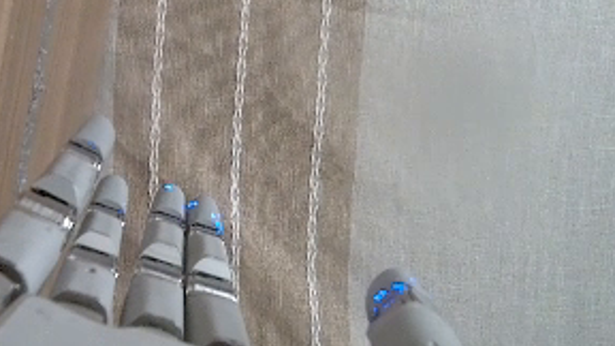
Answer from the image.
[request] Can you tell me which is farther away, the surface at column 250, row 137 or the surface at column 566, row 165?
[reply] The surface at column 566, row 165, I'd say.
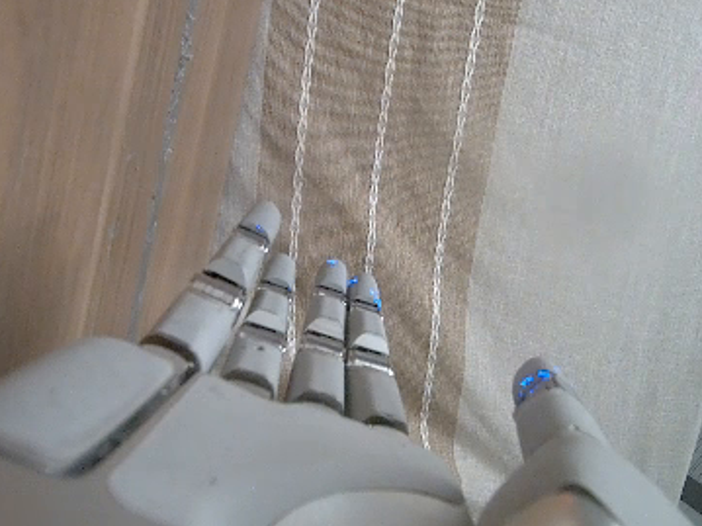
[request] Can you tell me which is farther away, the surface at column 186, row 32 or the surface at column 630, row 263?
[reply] The surface at column 630, row 263, I'd say.
